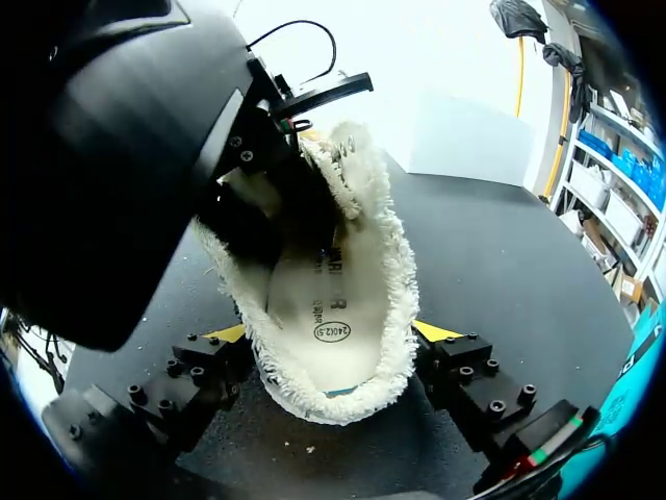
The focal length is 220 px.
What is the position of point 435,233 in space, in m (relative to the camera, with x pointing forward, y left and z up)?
(0.197, -0.098, 0.013)

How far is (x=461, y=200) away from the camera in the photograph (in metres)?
0.25

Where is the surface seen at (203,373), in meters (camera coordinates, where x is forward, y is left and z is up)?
(0.055, 0.043, -0.042)

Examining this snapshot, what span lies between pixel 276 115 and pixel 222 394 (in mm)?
106

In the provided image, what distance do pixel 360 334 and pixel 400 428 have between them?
0.06m

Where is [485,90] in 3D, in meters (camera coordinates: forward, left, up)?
(0.219, -0.243, 0.252)

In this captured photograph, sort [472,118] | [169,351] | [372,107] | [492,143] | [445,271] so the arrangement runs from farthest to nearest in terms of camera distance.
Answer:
[372,107], [492,143], [472,118], [445,271], [169,351]

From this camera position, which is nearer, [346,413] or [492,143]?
[346,413]

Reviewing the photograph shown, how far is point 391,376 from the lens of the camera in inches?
2.85

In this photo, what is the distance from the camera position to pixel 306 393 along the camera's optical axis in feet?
0.23

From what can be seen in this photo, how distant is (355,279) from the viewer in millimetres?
117

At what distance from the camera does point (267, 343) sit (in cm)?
8.3

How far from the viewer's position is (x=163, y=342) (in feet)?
0.35

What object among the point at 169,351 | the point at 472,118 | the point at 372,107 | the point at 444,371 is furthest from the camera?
the point at 372,107

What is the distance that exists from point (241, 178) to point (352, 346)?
0.315ft

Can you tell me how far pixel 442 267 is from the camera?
0.16m

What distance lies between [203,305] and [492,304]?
0.21 metres

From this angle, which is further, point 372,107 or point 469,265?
point 372,107

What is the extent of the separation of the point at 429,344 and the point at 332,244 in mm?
83

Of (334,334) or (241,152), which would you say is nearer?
(241,152)

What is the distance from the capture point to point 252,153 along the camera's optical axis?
7.2cm

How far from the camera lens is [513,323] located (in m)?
0.12
